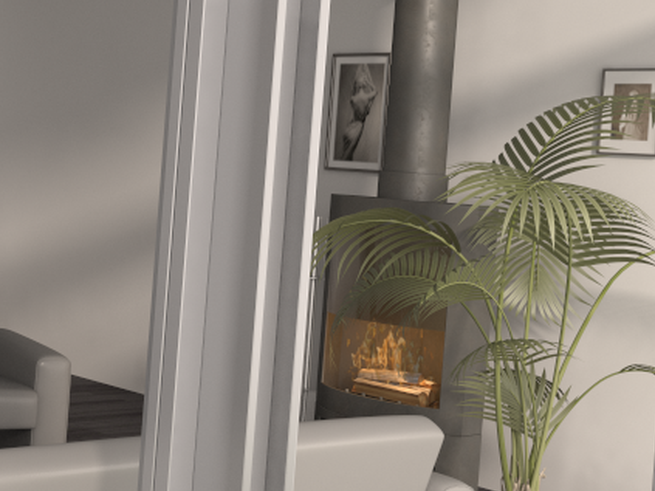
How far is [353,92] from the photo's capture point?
21.9ft

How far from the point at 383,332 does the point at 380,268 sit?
0.88 metres

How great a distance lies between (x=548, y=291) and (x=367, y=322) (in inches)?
34.0

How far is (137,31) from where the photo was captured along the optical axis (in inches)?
314

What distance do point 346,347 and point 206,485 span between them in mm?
3709

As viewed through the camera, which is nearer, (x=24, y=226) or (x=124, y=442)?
(x=124, y=442)

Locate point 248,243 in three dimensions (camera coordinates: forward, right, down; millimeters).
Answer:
(2324, -134, -3)

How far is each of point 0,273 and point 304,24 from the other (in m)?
6.92

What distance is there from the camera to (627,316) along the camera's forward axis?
18.4 ft

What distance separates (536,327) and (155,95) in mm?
2937

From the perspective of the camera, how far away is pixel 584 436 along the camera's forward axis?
18.8ft

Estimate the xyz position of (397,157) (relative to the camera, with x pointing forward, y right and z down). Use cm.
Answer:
(562, 28, -36)

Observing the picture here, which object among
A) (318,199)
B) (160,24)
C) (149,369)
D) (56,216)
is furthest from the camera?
(56,216)

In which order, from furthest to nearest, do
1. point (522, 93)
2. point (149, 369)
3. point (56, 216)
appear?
point (56, 216) > point (522, 93) > point (149, 369)

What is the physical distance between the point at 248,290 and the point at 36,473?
2.16 ft

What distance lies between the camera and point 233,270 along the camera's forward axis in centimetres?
235

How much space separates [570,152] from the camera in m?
4.34

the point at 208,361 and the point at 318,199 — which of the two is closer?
the point at 208,361

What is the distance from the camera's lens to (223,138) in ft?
7.79

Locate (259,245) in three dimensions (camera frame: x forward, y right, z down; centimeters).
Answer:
(230, -12, 0)

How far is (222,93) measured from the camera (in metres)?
2.38

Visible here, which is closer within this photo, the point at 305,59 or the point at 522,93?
the point at 305,59

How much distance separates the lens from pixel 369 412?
560 cm
